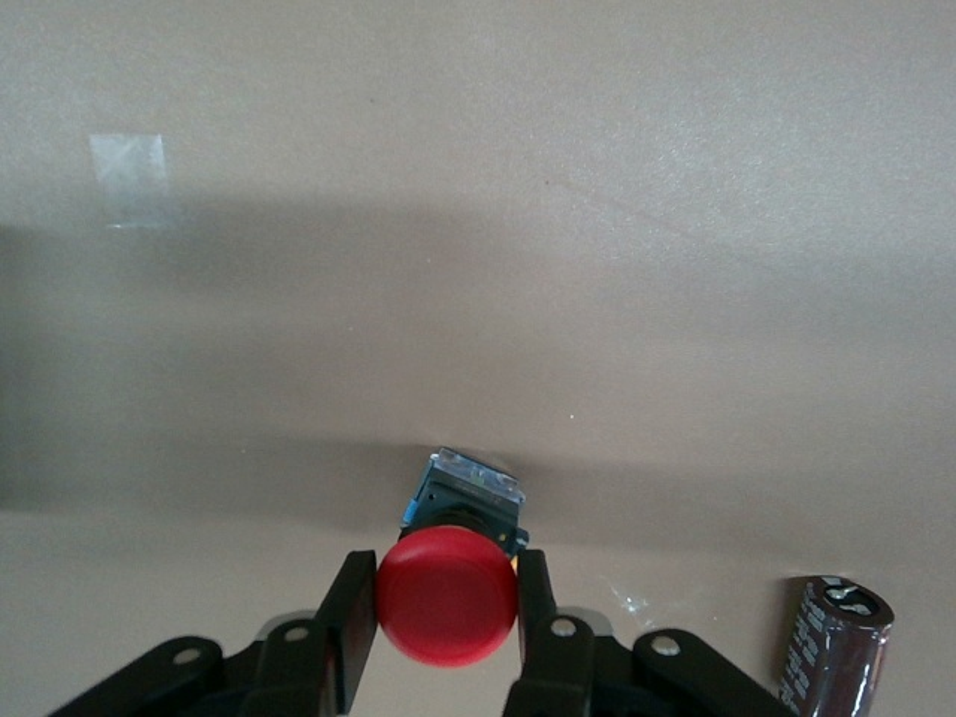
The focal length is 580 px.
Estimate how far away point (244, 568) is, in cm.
23.3
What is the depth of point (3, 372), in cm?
21.1
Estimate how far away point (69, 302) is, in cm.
20.4
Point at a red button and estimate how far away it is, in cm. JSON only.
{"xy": [445, 586], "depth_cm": 14.7}
